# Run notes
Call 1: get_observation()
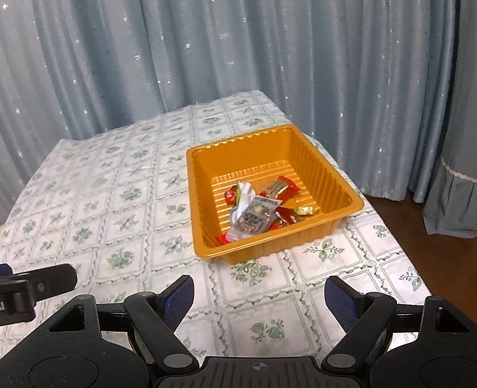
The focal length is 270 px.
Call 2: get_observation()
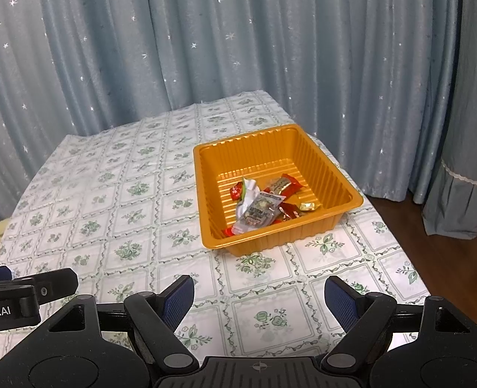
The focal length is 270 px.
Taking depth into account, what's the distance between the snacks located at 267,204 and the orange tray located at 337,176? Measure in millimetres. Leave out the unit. 113
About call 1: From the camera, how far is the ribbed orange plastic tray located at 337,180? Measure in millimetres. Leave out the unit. 371
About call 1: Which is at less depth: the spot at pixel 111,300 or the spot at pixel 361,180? spot at pixel 111,300
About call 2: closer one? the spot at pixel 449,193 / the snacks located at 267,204 snacks located at 267,204
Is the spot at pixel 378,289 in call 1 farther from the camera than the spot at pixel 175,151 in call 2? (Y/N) N.
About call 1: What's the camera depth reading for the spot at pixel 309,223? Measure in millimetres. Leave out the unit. 318
